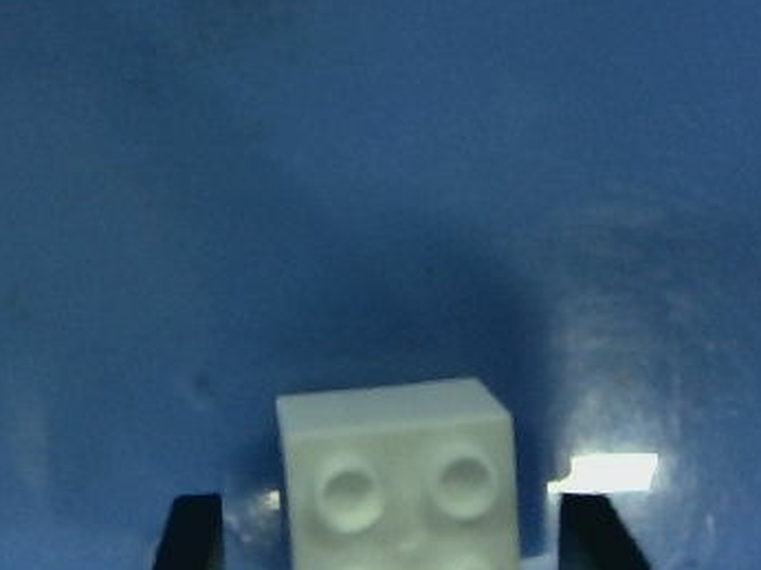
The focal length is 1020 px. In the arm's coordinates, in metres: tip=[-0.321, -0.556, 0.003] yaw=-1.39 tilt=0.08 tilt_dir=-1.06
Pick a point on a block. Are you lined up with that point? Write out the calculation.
Block: pixel (399, 474)
Spot straight below the gripper: (399, 540)
Offset right in the image: about -0.001 m
Offset up in the image: about 0.016 m
Image right, in the arm's axes = (cos(yaw), sin(yaw)) = (cos(-1.39), sin(-1.39)) = (0.180, -0.984)
Image up, in the arm's axes = (-sin(yaw), cos(yaw)) = (0.984, 0.180)
Move = offset right * image right + offset up * image up = -0.001 * (0.180, -0.984) + 0.016 * (0.984, 0.180) = (0.016, 0.004) m
New position = tip + move = (-0.321, -0.556) + (0.016, 0.004) = (-0.305, -0.552) m
Distance to move = sqrt(0.016^2 + 0.004^2) = 0.016 m
Lined up (within 0.02 m)? 0.016 < 0.02, so yes
